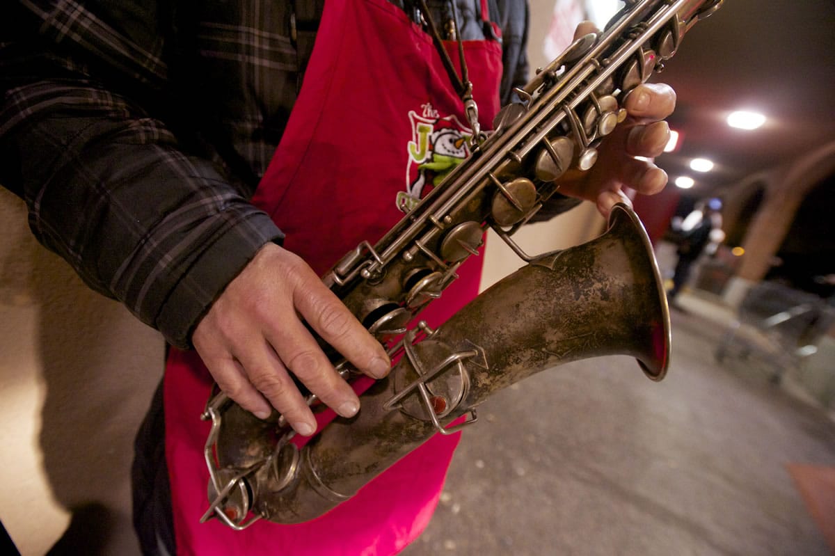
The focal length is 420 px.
What's the biggest dimension of the saxophone bell rim near column 663, row 325?
11.7 centimetres
What's the biggest dimension of the tarnished saxophone bell near column 463, row 371?
34.4 centimetres
